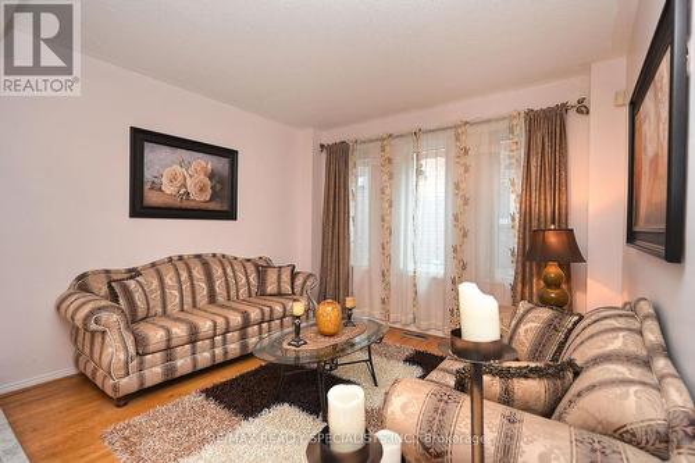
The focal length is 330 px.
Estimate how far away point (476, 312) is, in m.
0.619
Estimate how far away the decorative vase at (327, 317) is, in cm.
228.5
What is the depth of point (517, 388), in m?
1.019
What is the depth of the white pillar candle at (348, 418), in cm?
58.3
